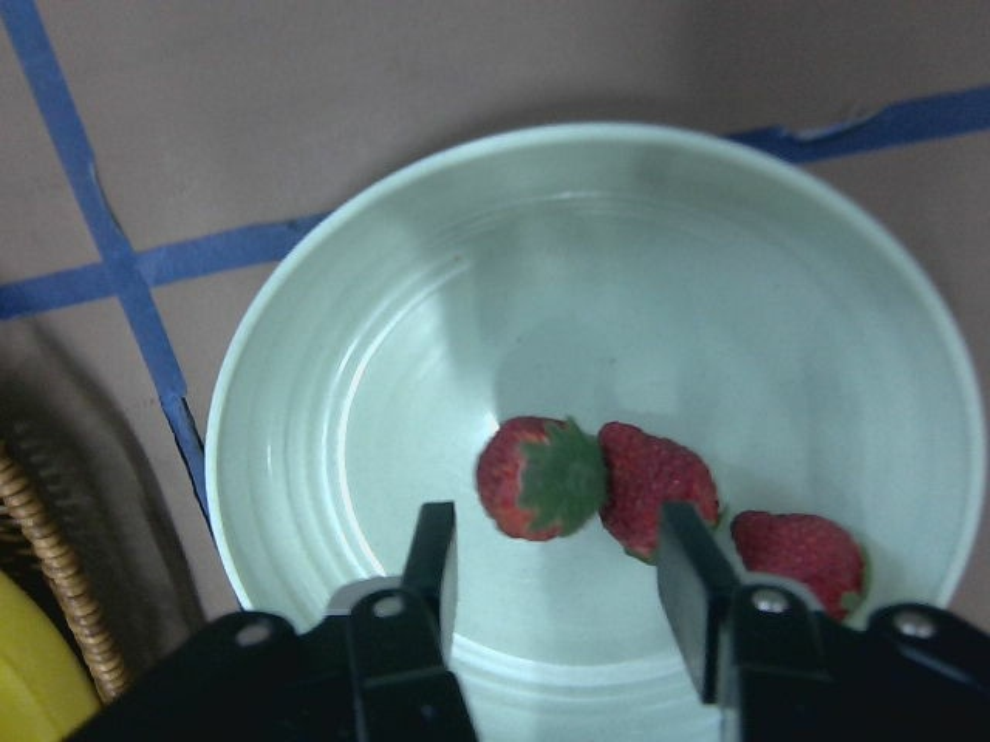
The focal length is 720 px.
fingertips to the plate at column 661, row 279: 2.7 inches.
fingertip distance (the strawberry at column 542, row 470): 0.9 inches.
